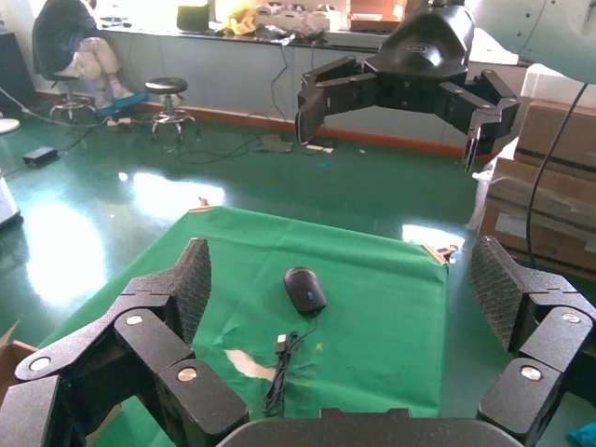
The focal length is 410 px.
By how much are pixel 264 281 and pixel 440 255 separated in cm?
37.1

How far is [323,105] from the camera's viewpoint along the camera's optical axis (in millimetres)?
307

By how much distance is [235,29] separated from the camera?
136.95 inches

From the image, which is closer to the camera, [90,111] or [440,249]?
[440,249]

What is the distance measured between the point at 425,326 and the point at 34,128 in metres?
4.285

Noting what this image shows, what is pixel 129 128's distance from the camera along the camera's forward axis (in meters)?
3.876

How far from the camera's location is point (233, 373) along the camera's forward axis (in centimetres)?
60.0

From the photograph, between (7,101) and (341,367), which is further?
(7,101)

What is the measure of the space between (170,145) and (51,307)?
1917 millimetres

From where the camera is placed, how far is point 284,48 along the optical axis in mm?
3463

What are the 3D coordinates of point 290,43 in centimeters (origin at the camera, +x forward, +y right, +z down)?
(338.0, -6.2, -149.8)

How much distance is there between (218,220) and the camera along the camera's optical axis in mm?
935

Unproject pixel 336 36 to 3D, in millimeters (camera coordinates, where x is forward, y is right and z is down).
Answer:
(3338, 322, -1541)

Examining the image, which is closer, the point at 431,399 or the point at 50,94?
the point at 431,399

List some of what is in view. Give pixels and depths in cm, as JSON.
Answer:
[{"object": "mouse", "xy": [304, 290], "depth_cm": 70.8}]

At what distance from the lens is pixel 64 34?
137.48 inches

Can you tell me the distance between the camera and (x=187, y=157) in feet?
11.073

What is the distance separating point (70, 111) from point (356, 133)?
2775 millimetres
